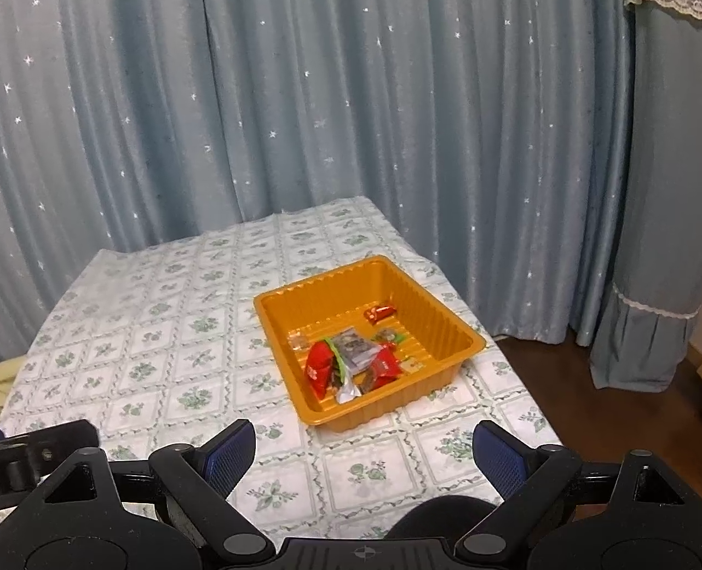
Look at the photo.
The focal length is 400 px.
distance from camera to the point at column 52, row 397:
55.1cm
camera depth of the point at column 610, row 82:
101.3cm
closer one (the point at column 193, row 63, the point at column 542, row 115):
the point at column 193, row 63
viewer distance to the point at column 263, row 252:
87.0cm
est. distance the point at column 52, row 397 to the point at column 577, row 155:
153.5cm
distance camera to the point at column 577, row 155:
116.9cm
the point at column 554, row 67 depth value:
105.5cm
